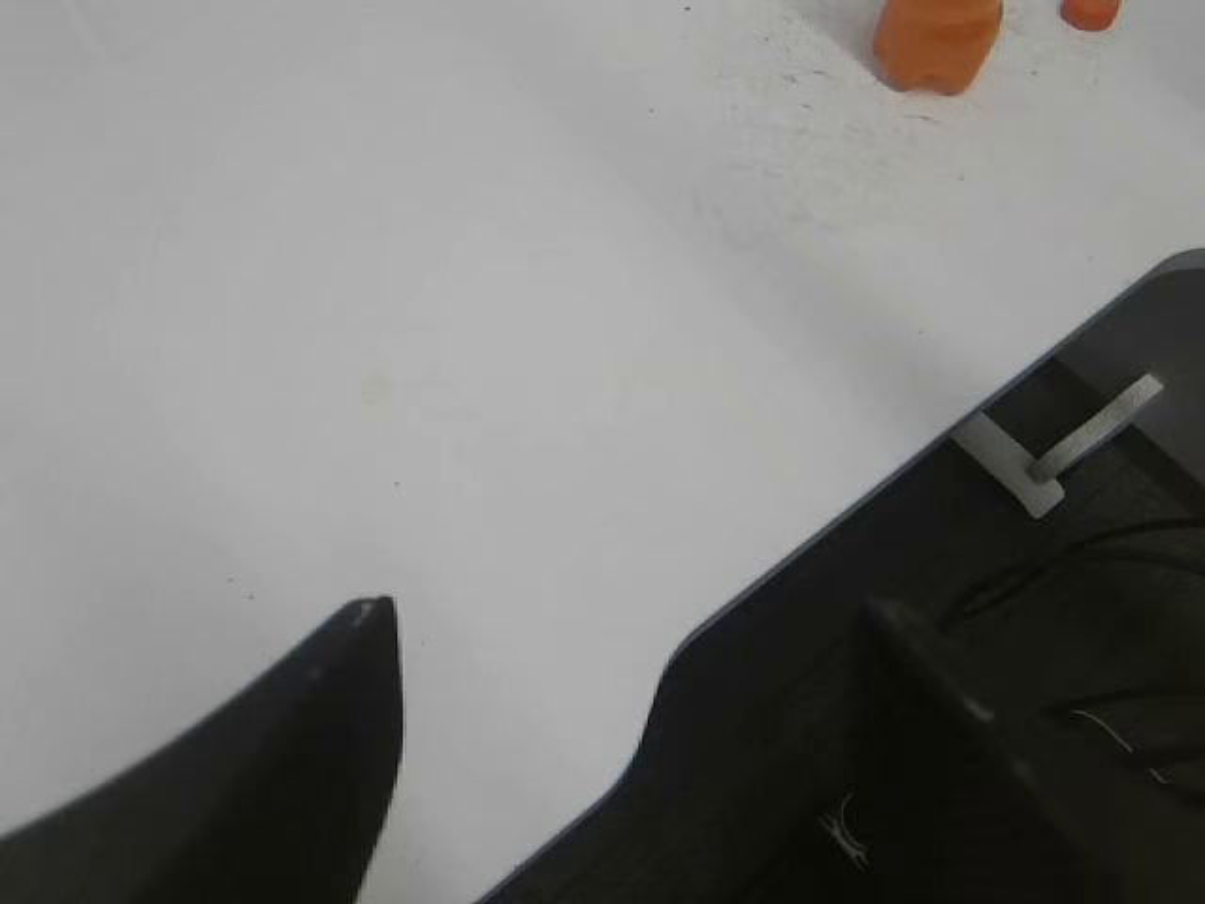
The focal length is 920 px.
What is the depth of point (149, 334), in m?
0.41
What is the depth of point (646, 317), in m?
0.41
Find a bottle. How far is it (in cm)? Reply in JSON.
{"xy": [931, 42], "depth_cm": 47.3}
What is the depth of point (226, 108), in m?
0.48
